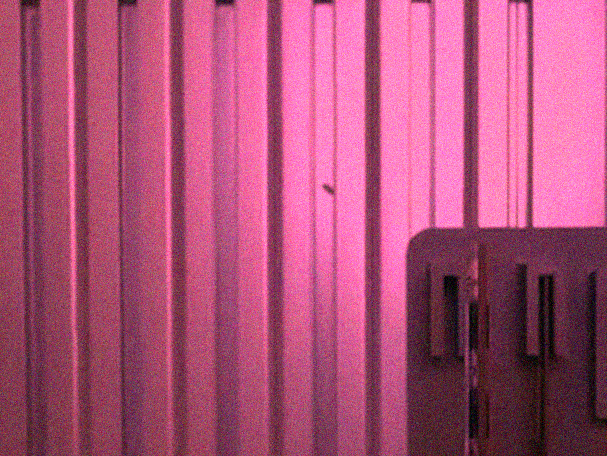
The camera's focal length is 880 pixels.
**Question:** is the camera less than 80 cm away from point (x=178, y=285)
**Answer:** Yes

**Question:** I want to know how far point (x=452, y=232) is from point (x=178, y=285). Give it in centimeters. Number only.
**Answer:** 11.3

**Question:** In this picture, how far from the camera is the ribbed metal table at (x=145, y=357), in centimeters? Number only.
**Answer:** 36.4

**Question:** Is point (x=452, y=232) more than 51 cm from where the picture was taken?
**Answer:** No

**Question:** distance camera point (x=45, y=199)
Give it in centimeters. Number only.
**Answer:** 37.5

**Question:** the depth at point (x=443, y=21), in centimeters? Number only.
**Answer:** 36.1

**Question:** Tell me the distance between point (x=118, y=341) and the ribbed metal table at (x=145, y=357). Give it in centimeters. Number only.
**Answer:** 1.2

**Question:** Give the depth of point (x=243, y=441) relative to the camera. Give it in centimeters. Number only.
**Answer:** 35.6

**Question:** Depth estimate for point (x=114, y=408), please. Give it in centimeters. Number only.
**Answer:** 36.4

